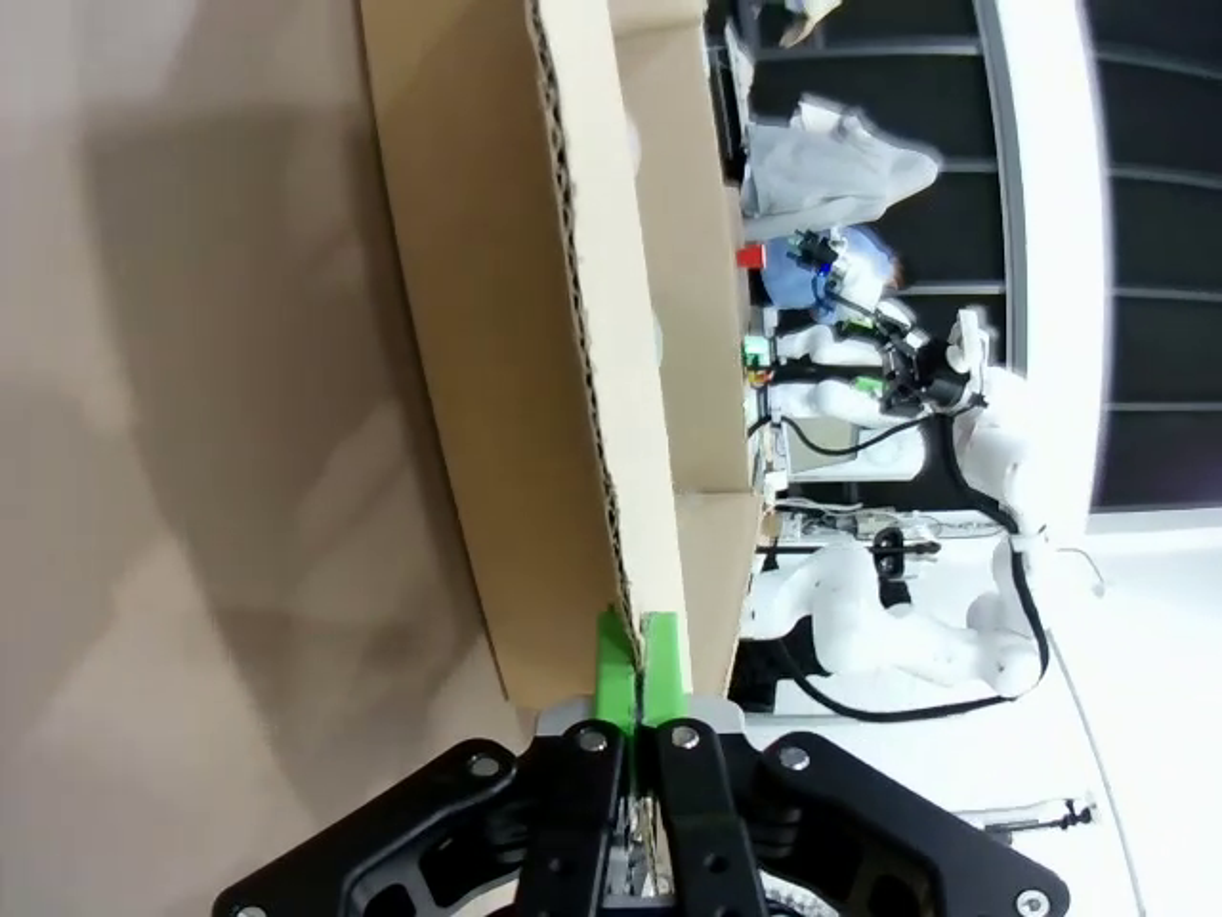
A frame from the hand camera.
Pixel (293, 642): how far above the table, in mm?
0

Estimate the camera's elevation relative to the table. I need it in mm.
153

